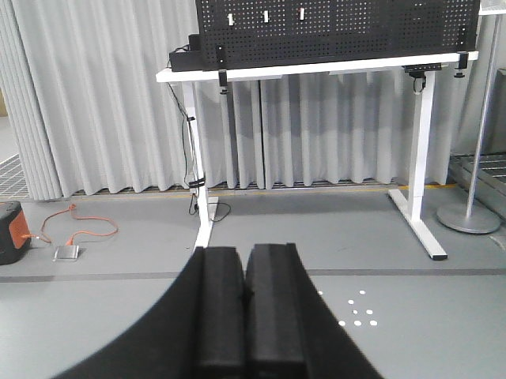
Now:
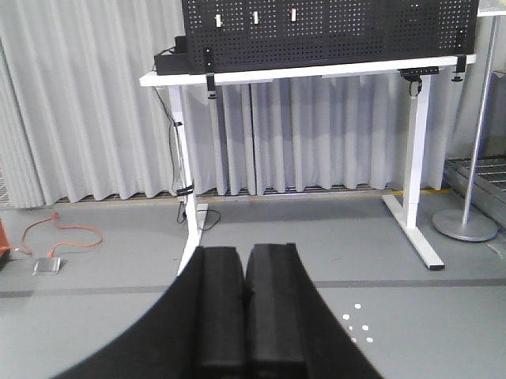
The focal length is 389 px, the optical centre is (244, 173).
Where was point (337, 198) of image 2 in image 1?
[344, 192]
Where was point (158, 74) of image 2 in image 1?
[173, 71]
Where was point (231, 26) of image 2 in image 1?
[242, 25]
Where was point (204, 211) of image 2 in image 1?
[214, 204]
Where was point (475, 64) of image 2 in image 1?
[478, 61]
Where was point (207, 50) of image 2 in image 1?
[219, 48]
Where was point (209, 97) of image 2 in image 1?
[222, 92]
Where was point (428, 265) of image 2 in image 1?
[432, 255]
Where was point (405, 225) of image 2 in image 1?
[410, 218]
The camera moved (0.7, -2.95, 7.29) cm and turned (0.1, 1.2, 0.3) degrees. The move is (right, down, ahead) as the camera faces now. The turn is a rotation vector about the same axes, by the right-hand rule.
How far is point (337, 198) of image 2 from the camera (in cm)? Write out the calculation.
Same point in image 1: (344, 192)
Lens distortion: small
With the camera's turn undone = (344, 192) rotated by (-0.1, -1.2, -0.3) degrees = (335, 192)
Parallax in y = 192 - 198 = -6 px, too small to triangulate
Depth ~ 227.2 cm
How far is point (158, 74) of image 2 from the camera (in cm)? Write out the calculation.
Same point in image 1: (173, 71)
Lens distortion: small
With the camera's turn undone = (173, 71) rotated by (-0.1, -1.2, -0.3) degrees = (164, 72)
Parallax in x = 164 - 158 = 6 px, too small to triangulate
Depth ~ 143.5 cm
